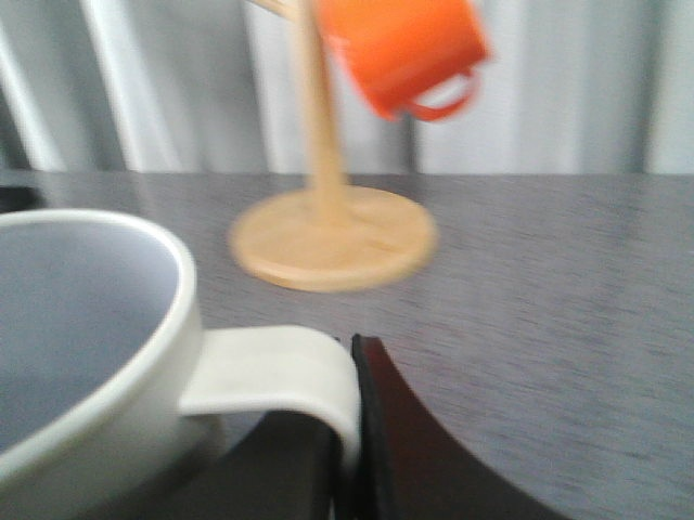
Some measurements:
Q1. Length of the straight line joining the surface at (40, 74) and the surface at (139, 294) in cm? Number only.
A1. 47.1

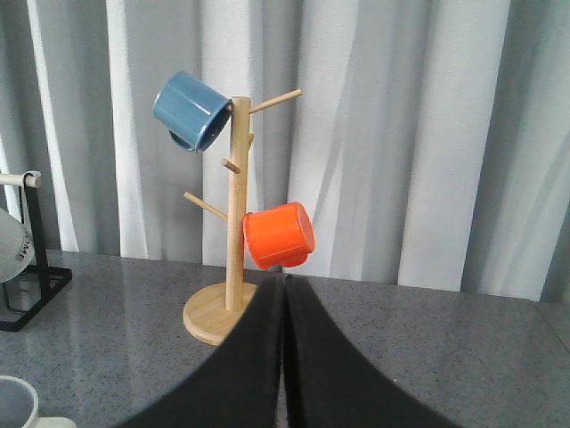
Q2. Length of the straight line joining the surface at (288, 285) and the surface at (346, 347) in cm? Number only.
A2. 3.0

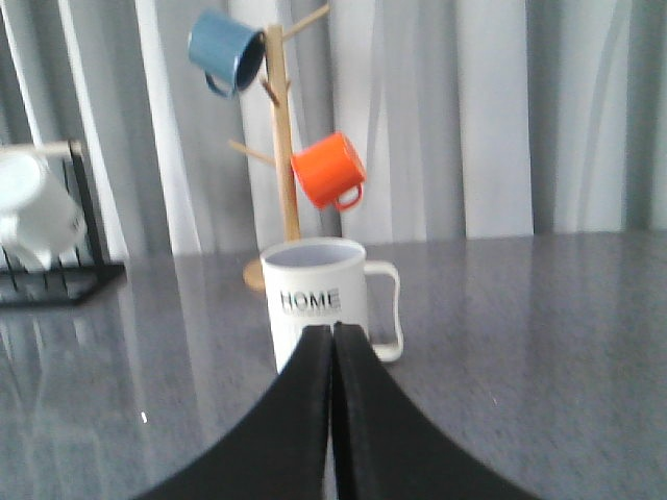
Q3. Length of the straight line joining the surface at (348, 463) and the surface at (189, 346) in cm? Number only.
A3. 44.0

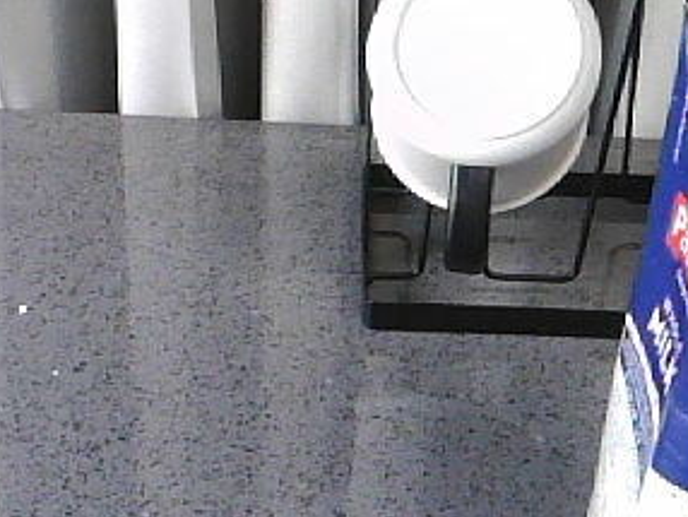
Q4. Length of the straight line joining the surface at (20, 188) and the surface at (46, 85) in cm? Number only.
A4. 10.4

